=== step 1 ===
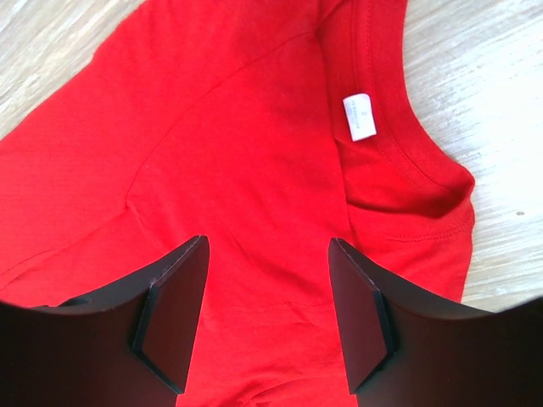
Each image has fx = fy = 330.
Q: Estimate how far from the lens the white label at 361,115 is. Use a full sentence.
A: In this image, the depth of the white label at 361,115 is roughly 19.4 centimeters.
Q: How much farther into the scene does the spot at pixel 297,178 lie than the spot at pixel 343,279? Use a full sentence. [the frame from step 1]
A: The depth of the spot at pixel 297,178 exceeds that of the spot at pixel 343,279 by 10.8 centimeters.
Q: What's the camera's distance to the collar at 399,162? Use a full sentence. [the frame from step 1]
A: The collar at 399,162 has a depth from the camera of 20.2 centimeters.
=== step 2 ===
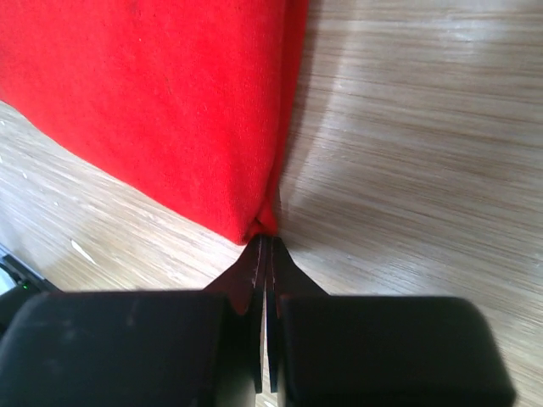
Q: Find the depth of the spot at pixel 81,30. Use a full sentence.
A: The z-distance from the camera to the spot at pixel 81,30 is 14.2 centimeters.
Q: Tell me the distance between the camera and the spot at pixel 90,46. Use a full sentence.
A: Looking through the camera, the spot at pixel 90,46 is about 14.4 centimeters away.
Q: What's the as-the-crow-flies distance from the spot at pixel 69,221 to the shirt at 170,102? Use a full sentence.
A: Taking depth into account, the spot at pixel 69,221 and the shirt at 170,102 are 22.9 centimeters apart.
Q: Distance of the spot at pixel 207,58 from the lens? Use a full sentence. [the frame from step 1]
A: Relative to the camera, the spot at pixel 207,58 sits at a depth of 21.4 centimeters.
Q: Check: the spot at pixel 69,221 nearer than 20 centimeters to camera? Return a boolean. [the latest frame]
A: false
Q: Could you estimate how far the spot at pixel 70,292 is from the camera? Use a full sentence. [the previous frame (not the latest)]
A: The estimated depth of the spot at pixel 70,292 from the camera is 36.4 centimeters.
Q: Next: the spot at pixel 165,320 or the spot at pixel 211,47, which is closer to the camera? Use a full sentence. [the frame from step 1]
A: Depth-wise, of the spot at pixel 165,320 and the spot at pixel 211,47, the nearer is the spot at pixel 165,320.
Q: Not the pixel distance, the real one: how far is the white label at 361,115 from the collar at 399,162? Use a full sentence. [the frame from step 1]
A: Measured in 3D, the distance from the white label at 361,115 to the collar at 399,162 is 3.7 centimeters.
